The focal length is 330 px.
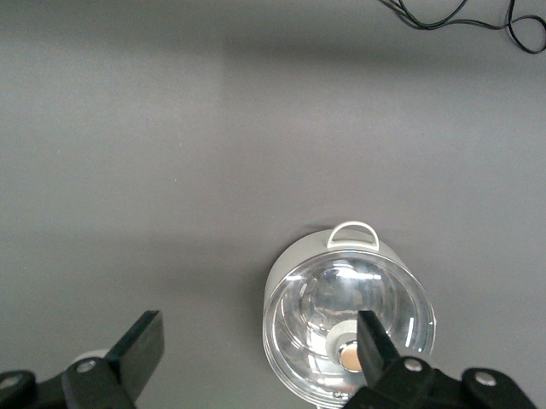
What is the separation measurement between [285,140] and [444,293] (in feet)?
1.286

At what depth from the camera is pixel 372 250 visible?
1.460 feet

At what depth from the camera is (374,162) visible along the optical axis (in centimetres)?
55.3

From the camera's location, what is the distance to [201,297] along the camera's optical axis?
598 millimetres

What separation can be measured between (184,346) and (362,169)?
0.455m

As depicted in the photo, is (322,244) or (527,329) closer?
(322,244)

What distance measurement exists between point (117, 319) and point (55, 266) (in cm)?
14.9

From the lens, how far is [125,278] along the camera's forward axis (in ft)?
1.955

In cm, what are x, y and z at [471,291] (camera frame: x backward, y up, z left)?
(-58.3, -15.3, -34.9)

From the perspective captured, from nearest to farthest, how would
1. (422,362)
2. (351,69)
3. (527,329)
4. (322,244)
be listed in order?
(422,362) → (322,244) → (351,69) → (527,329)

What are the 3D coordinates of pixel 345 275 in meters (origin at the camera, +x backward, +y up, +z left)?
(-0.558, -0.118, -0.119)

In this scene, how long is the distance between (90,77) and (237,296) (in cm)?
44.9

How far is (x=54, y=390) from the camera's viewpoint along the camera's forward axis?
0.337 ft

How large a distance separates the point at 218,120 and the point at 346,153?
0.220 m

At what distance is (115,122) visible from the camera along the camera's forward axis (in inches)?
21.80

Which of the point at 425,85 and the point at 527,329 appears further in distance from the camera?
the point at 527,329

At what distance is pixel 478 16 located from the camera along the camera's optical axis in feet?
1.695

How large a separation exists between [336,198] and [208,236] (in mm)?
232

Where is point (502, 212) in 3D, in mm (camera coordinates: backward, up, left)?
(-560, -12, -389)

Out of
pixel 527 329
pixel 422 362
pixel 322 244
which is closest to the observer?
pixel 422 362

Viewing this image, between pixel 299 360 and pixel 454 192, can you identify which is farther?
pixel 454 192

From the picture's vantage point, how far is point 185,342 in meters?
0.613

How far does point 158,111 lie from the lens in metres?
0.549
